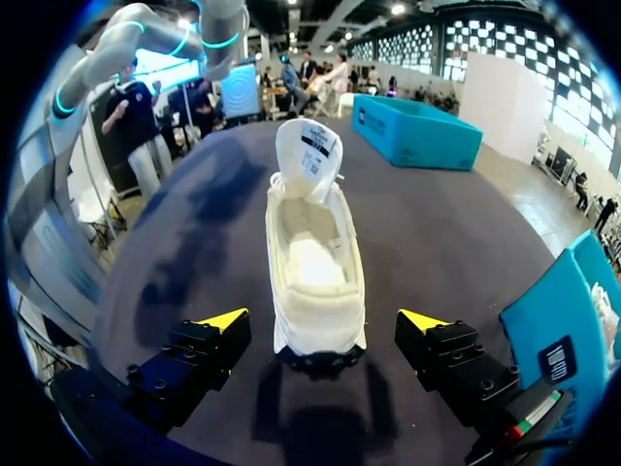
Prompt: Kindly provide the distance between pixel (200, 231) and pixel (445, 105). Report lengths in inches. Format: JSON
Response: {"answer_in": 271.7}

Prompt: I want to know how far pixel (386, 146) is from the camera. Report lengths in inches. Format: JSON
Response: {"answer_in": 18.8}

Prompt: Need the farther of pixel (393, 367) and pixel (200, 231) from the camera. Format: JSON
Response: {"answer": "pixel (200, 231)"}

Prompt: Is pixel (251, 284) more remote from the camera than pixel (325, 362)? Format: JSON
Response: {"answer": true}

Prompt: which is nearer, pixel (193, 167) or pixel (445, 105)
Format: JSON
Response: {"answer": "pixel (193, 167)"}

